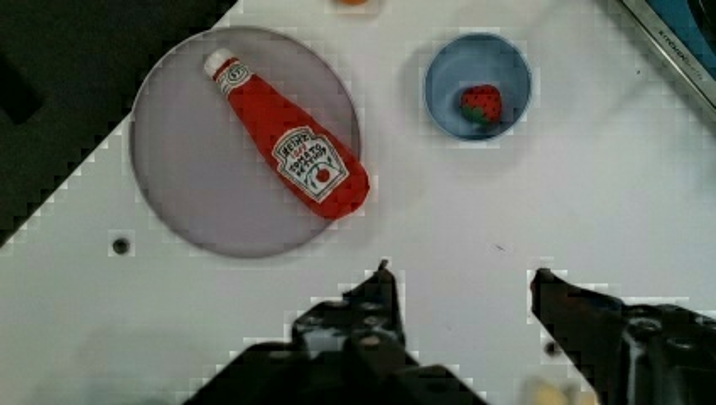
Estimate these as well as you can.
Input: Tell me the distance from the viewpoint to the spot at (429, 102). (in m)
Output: 0.555 metres
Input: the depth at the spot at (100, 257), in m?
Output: 0.541 metres
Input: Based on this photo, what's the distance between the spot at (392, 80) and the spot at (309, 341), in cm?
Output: 47.1 centimetres
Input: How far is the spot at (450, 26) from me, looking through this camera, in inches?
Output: 22.1 inches
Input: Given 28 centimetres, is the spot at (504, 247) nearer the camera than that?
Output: no
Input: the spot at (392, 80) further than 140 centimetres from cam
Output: no
